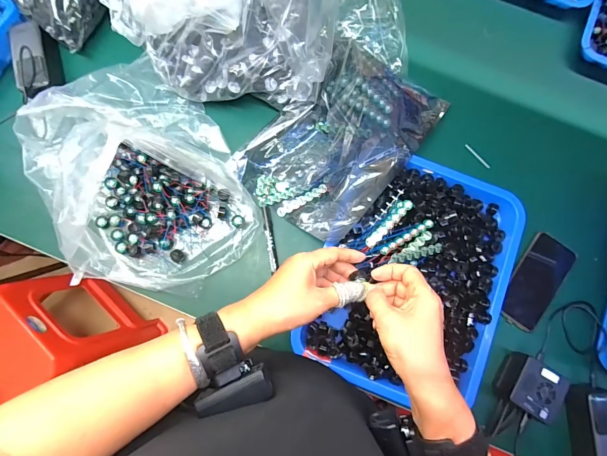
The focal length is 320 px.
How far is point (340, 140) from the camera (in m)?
0.520
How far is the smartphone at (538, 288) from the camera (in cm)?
54.2
